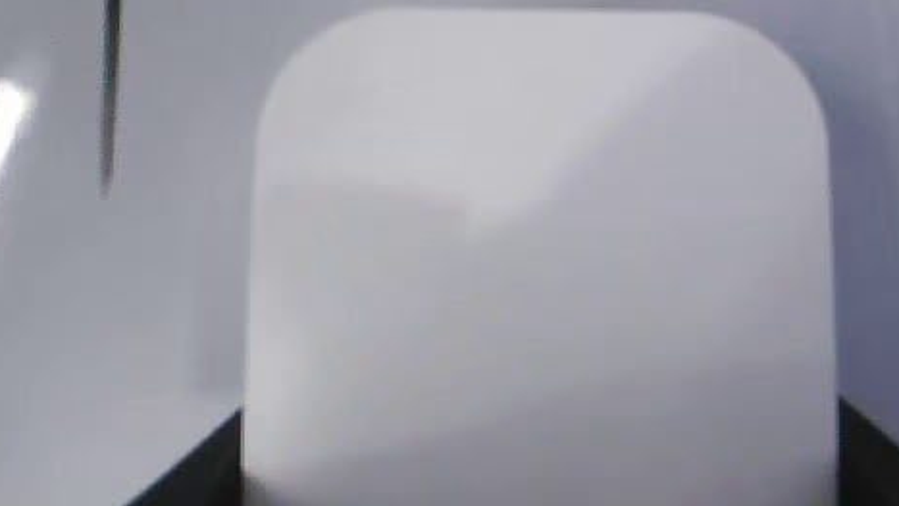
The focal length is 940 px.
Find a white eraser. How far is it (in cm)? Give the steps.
Location: (539, 416)
Edge pixels: (249, 381), (834, 381)
Span in the image = 834 - 249 = 585 px
Real span ~ 5.9 cm
Distance = focal length * real span / span in the image = 940 * 5.9 / 585 = 9.5 cm
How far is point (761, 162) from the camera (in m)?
0.10
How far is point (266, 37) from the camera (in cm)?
13.0
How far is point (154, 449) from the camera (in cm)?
13.4
